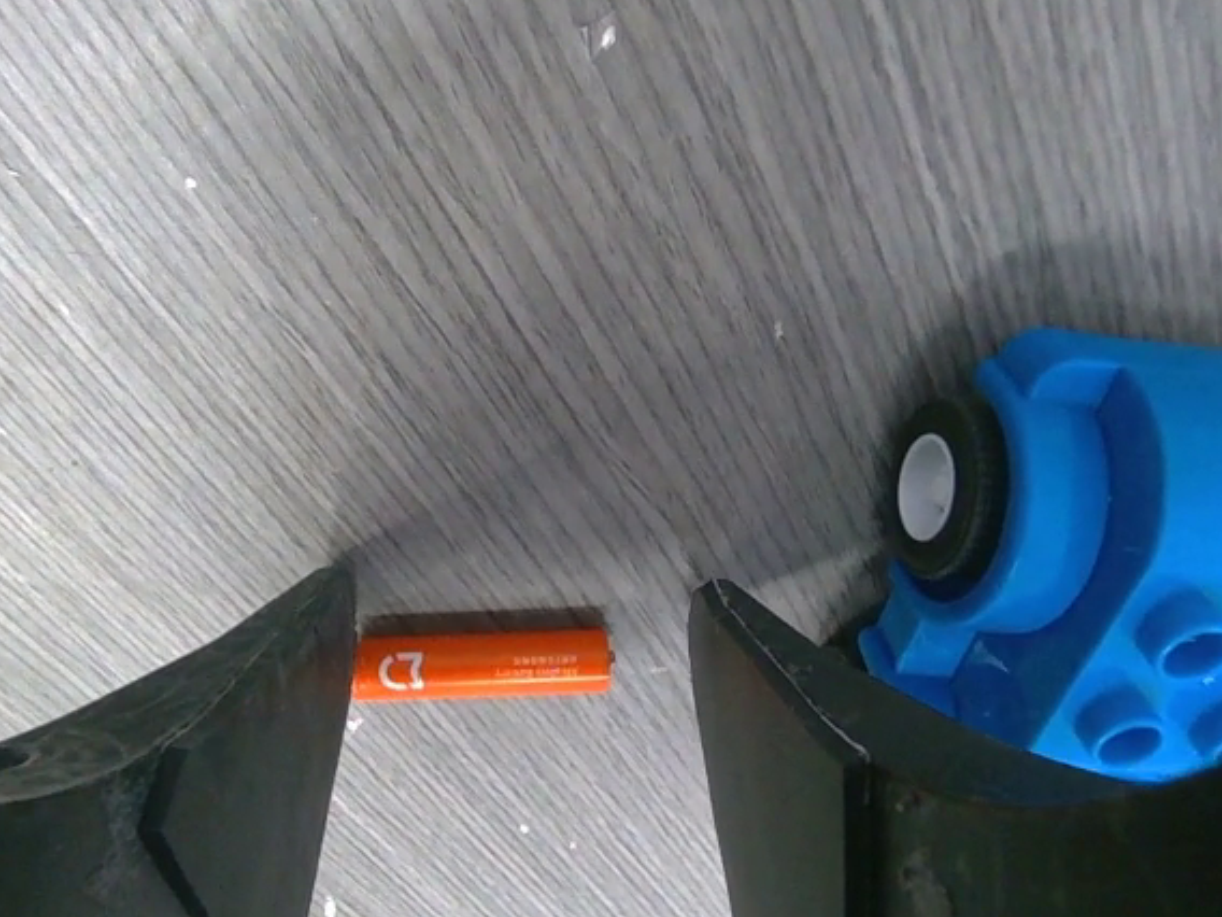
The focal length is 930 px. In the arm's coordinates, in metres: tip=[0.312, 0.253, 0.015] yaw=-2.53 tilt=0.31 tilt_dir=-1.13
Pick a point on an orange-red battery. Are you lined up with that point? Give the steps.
Orange-red battery: at (556, 659)
Where the gripper would land: (519, 576)
Error right in the image ≈ 0.005 m
Error up in the image ≈ -0.015 m
Image right, in the arm's axes = (cos(yaw), sin(yaw)) = (cos(-2.53), sin(-2.53)) = (-0.819, -0.574)
Image up, in the arm's axes = (-sin(yaw), cos(yaw)) = (0.574, -0.819)
Move = error right * image right + error up * image up = 0.005 * (-0.819, -0.574) + (-0.015) * (0.574, -0.819) = (-0.013, 0.009) m
Goal = tip + move = (0.312, 0.253) + (-0.013, 0.009) = (0.299, 0.262) m
Distance to move = sqrt((-0.013)^2 + 0.009^2) = 0.016 m
Lined up (within 0.02 m)? 0.016 < 0.02, so yes
